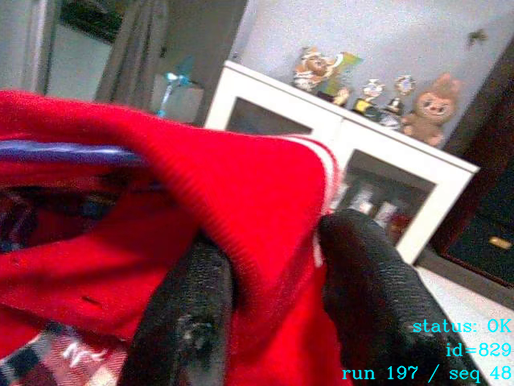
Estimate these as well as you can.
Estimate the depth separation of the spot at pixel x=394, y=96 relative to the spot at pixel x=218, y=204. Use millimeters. 1087 mm
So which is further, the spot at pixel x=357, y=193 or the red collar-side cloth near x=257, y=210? the spot at pixel x=357, y=193
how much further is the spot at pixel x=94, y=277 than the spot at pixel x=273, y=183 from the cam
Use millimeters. 24 mm
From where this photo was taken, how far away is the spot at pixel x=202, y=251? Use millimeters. 69 mm
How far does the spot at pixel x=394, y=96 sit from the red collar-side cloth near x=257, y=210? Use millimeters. 1238 mm
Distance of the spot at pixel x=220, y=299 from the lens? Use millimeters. 62 mm
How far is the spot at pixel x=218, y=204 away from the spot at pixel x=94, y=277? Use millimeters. 66 mm
